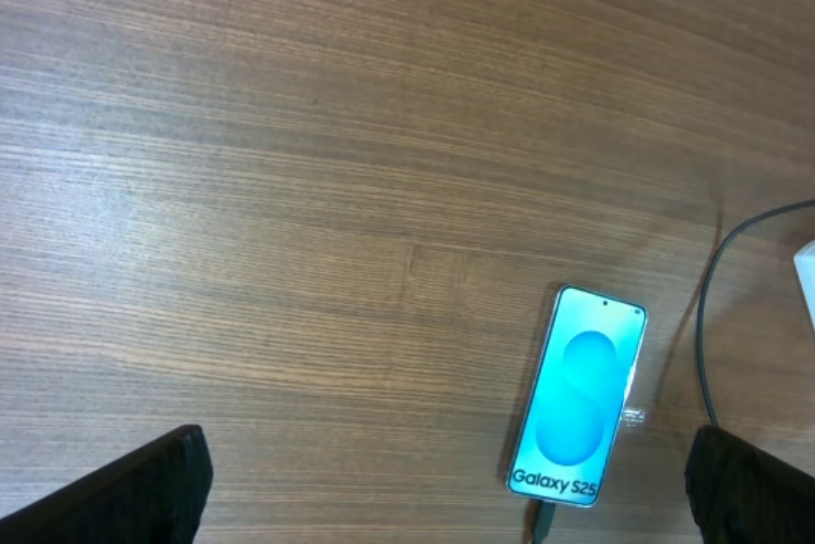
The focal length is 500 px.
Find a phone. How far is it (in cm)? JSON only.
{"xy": [594, 338], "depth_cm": 34.1}
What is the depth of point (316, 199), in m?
0.304
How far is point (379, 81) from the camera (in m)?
0.310
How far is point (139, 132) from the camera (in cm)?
28.0
